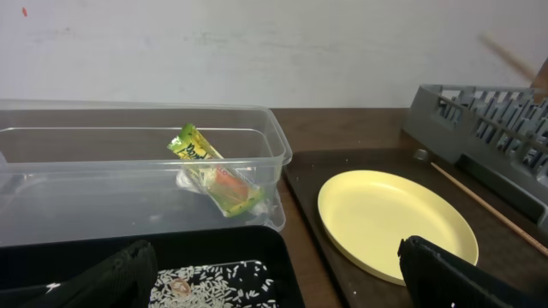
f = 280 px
Input: How should the jaws travel relative to themselves to get to the black tray located at x=40, y=264? (Unit: millimeters) Return JSON. Positive means right and up and forward.
Output: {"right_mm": -195, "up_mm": -111, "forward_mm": 94}
Input: Does the TCP fall short of the plate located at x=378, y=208 after 600 mm along its heading? Return JSON.
Output: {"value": false}
Input: how to center the jaws on the brown tray located at x=512, y=261? left or right, up or down, how much
(Unit: millimeters) Return JSON. Use signs: + is right and up.
Output: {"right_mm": 275, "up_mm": -181}
Input: Tell me the distance from the viewpoint to the brown tray located at x=512, y=261. (Unit: millimeters) Return JSON.
Output: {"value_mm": 320}
Input: How much lateral travel brings the tool tip in line with the plate? (Unit: millimeters) Return JSON. Positive means right.
Output: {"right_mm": 136}
